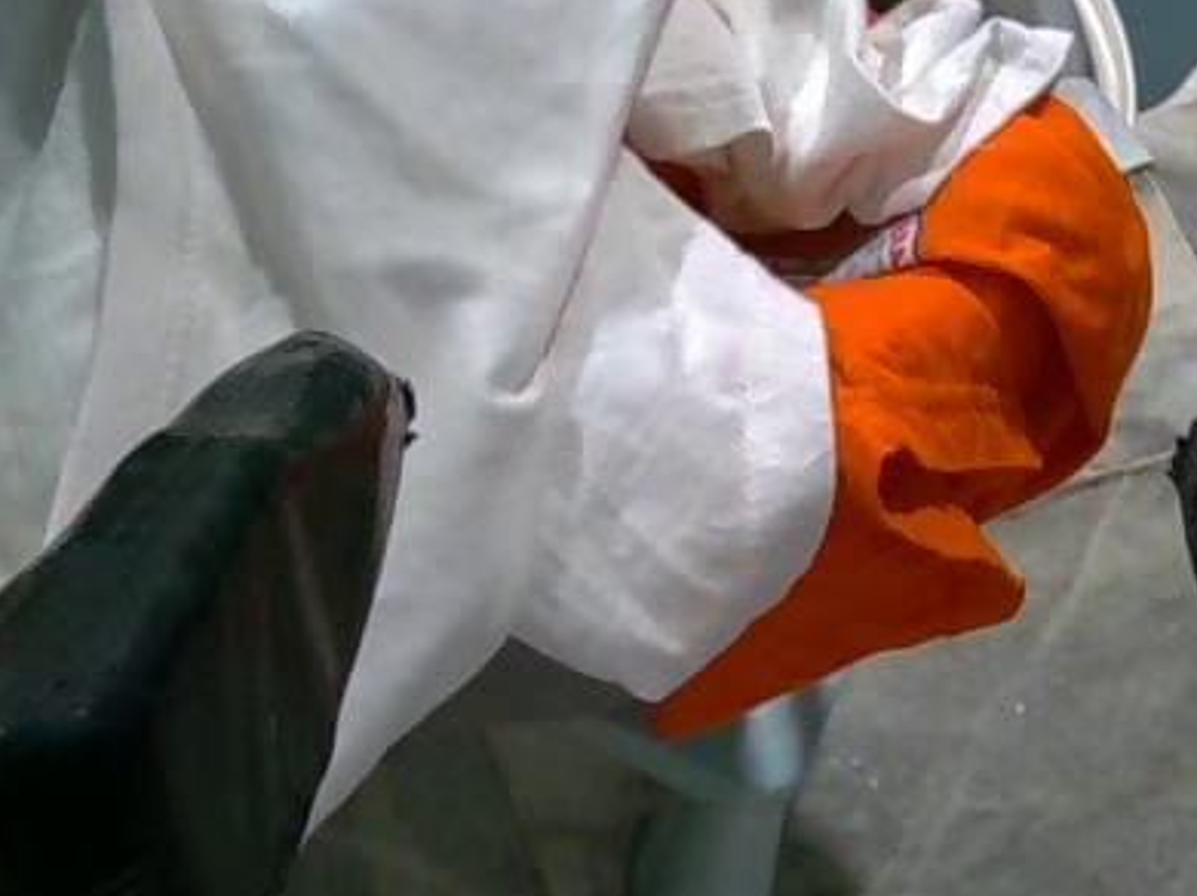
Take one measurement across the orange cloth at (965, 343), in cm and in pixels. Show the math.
Real span ≈ 15.4 cm
Endpoints: (846, 665), (1056, 101)
Span in pixels = √((1056 - 846)² + (665 - 101)²) = 602 px
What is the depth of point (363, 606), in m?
0.094
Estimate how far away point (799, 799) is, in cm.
81.2
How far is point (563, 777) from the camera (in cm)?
80.3
